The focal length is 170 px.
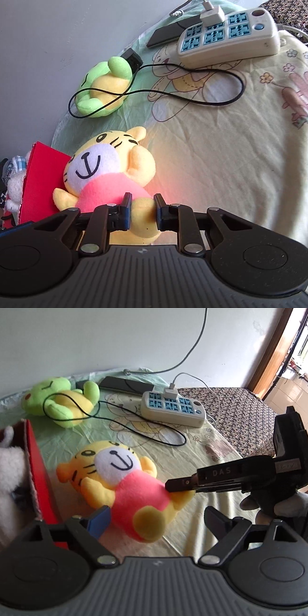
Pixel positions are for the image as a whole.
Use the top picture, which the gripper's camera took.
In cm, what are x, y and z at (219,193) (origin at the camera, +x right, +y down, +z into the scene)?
(6.8, 4.0, 17.1)

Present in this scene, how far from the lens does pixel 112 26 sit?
0.428m

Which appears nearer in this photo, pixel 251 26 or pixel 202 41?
pixel 251 26

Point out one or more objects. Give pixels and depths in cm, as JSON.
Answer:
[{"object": "bed sheet", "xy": [225, 151], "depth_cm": 18.2}]

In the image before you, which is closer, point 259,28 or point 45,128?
point 259,28

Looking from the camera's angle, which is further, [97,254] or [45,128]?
[45,128]

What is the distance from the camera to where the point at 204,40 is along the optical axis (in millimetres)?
220

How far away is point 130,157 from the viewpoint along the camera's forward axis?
202mm

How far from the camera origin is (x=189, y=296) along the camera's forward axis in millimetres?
36

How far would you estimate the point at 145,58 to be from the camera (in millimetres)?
390

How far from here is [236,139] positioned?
17.8 centimetres

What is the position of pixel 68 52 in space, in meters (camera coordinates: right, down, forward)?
(-0.278, -0.340, 0.468)

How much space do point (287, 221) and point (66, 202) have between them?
238mm

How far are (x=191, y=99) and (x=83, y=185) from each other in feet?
0.610

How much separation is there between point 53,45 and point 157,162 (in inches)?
20.90

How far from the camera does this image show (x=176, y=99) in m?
0.266

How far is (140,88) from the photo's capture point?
1.134ft

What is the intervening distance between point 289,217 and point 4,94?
0.904 metres
